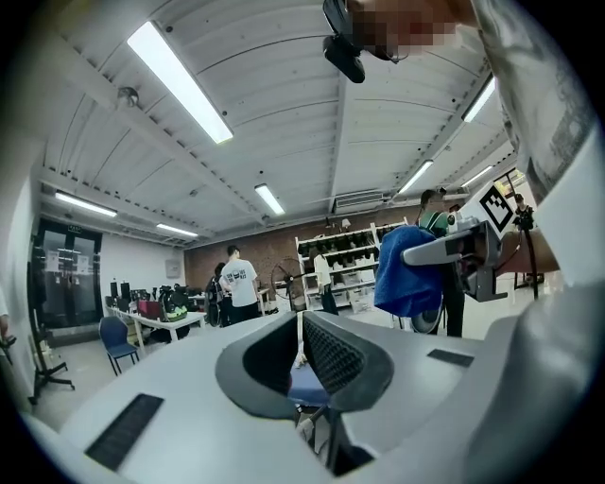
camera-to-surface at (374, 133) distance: 169 centimetres
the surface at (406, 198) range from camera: 376 centimetres
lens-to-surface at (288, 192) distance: 317 centimetres
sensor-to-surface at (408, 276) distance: 16 centimetres
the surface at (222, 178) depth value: 221 centimetres
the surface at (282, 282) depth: 384 centimetres
